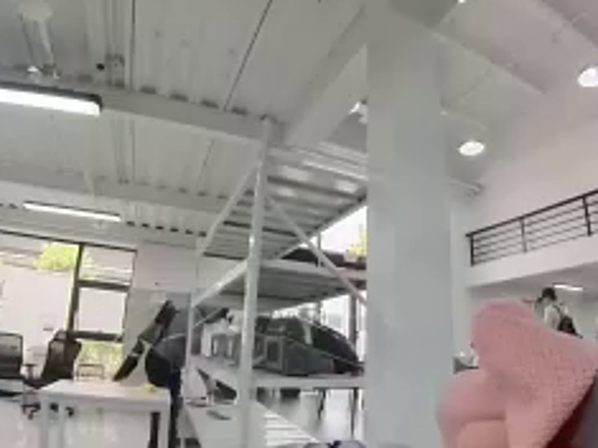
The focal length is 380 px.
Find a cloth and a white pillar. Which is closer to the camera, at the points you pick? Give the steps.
Cloth: at (522, 403), depth ≈ 10.6 cm
White pillar: at (410, 217), depth ≈ 135.9 cm
Compare the depths: 10.6 < 135.9
Closer to the camera: cloth
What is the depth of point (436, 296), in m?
1.31
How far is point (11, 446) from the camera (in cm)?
249.8
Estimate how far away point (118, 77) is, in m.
2.38
